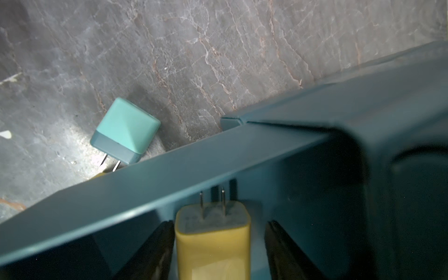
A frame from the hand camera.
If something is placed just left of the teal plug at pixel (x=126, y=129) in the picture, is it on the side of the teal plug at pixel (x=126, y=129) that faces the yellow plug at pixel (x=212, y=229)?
no
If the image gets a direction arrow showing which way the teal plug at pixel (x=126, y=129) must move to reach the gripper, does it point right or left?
right
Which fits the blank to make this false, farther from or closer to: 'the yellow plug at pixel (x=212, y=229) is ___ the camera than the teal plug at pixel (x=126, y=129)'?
farther from
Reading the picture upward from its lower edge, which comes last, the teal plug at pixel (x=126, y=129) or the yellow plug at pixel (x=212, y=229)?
the teal plug
